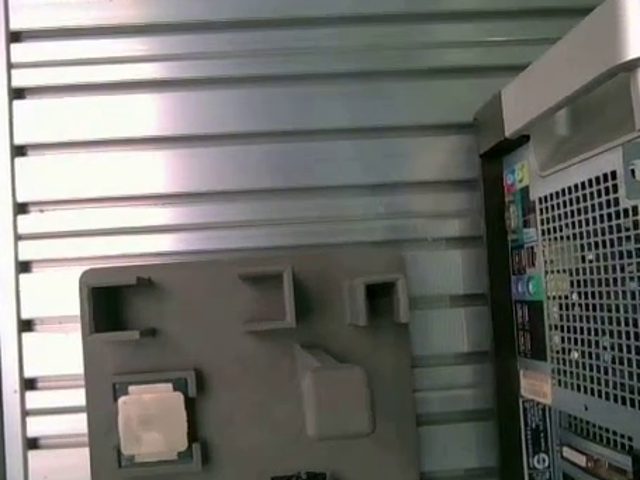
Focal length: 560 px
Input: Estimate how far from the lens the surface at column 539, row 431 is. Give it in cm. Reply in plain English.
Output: The surface at column 539, row 431 appears at a camera distance of 37.1 cm.
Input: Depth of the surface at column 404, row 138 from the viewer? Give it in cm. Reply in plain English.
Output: Relative to the camera, the surface at column 404, row 138 sits at a depth of 40.0 cm.
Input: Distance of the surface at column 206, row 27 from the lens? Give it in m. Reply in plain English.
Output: From where the picture was taken, the surface at column 206, row 27 is about 0.393 m away.
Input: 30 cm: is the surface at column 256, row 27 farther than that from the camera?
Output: Yes
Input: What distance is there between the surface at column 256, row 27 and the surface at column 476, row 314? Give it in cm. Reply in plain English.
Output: The actual distance between the surface at column 256, row 27 and the surface at column 476, row 314 is close to 25.0 cm.
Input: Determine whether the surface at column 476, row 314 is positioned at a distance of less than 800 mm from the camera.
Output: Yes
